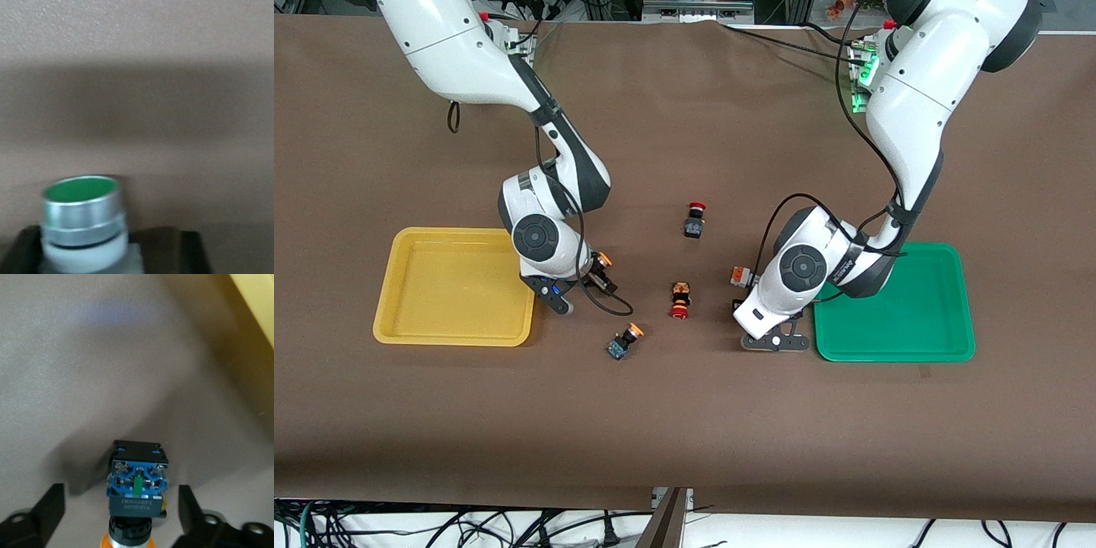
Operator: So how far away from us is the metal-ringed green button at [84, 210] in this picture? Round it.
Robot: 5in
Operator: Not the pixel distance, the real one: how far is the metal-ringed green button at [84, 210] from the spot at [246, 272]? Round it.
Robot: 3in
Operator: Give me the range from the camera to the spot at [0, 160]. Round it.
Robot: 6in
Operator: Estimate how far from the lens the spot at [109, 206] is. Round it.
Robot: 5in
Operator: Depth estimate for the spot at [264, 178], please. Round it.
Robot: 6in
Operator: What is the distance between the camera and the spot at [155, 112]? Round it.
Robot: 6in
